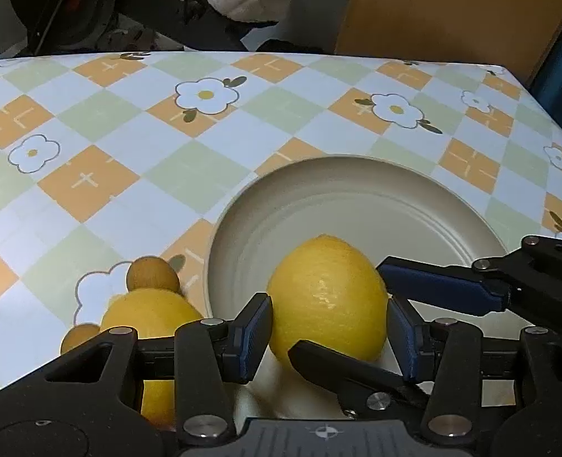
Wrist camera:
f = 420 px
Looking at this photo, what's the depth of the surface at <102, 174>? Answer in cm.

27.4 cm

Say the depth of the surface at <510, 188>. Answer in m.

0.339 m

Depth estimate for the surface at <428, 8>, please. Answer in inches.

20.3 in

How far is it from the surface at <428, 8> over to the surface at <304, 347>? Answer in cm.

55.3 cm

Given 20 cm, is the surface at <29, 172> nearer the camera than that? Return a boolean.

false

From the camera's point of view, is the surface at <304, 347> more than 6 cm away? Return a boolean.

true

